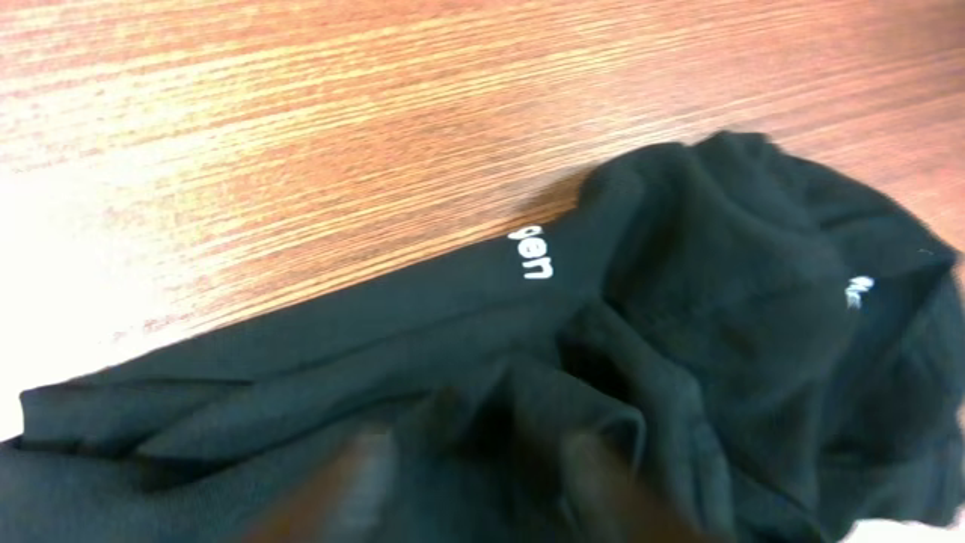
**Question:** If the hand keeps moving straight where it points, how far until the fingertips are level with the black garment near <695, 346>?
A: 82 mm
B: 156 mm
**Answer:** A

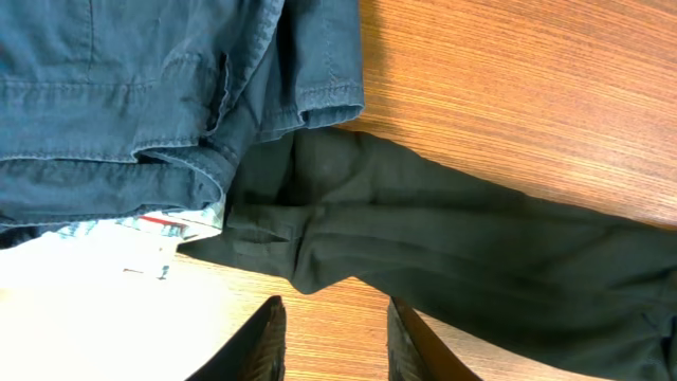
**Question:** If the hand keeps moving straight where it points, how far until the fingertips are level with the black garment near <544, 274>?
A: 170 mm
B: 442 mm
C: 274 mm
**Answer:** A

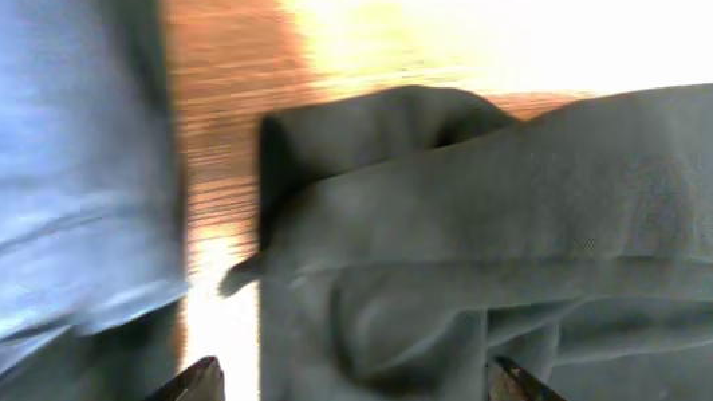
**Question:** If the hand keeps moving straight where it points, how far until the fingertips are level with the black garment near <566, 243>?
A: 65 mm
B: 137 mm
**Answer:** A

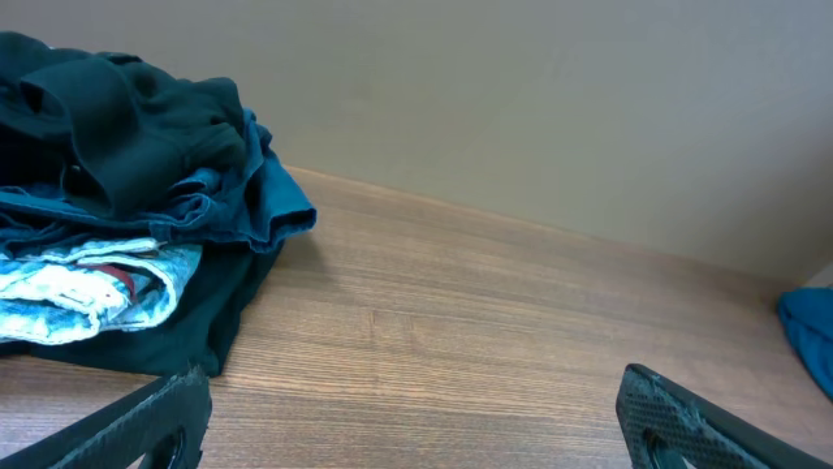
**Question:** If the hand keeps moving straight where it points, how far until the fingertips are level with the black garment near <113, 128>?
A: 182 mm
B: 55 mm
C: 100 mm
D: 333 mm
**Answer:** A

